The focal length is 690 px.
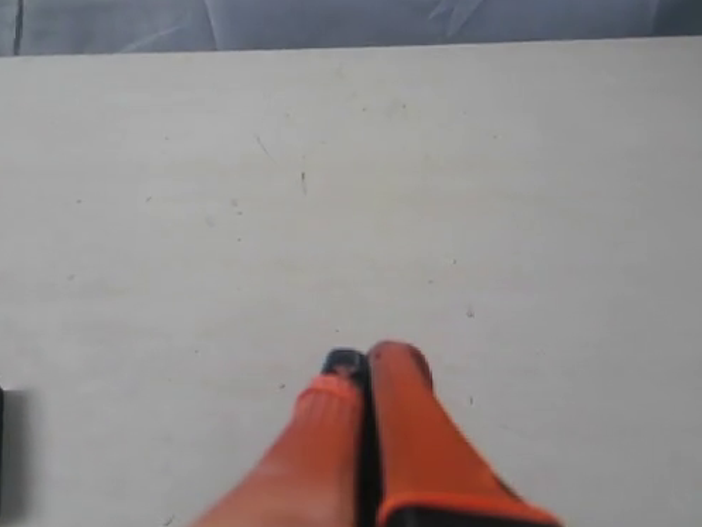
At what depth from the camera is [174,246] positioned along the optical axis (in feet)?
1.71

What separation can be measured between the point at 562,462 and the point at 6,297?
0.39 m

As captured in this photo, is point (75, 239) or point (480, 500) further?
point (75, 239)

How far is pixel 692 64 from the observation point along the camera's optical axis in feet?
2.03

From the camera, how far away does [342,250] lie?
0.51 metres

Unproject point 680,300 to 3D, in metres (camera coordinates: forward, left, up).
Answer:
(0.465, -0.220, -0.024)

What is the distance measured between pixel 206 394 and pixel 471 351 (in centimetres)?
16.9

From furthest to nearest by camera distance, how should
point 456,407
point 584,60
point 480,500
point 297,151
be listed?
point 584,60 > point 297,151 > point 456,407 > point 480,500

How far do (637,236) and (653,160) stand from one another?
0.281ft

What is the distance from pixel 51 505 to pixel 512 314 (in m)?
0.30

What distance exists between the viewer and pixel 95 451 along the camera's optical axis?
427mm

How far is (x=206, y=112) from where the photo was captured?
619mm

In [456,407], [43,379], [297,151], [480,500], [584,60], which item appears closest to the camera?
[480,500]

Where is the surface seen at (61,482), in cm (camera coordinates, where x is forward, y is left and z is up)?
(41.7, 16.5, -12.4)

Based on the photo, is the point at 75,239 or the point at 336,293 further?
the point at 75,239

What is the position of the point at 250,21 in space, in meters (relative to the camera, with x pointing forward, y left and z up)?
(0.730, 0.107, 0.257)

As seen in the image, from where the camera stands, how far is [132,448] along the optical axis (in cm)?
42.7

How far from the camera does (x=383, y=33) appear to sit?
73.0cm

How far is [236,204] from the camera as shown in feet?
1.79

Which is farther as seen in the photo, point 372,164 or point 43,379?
point 372,164

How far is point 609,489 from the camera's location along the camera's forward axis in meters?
0.39

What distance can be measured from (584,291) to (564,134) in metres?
0.16

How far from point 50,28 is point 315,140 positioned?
374mm
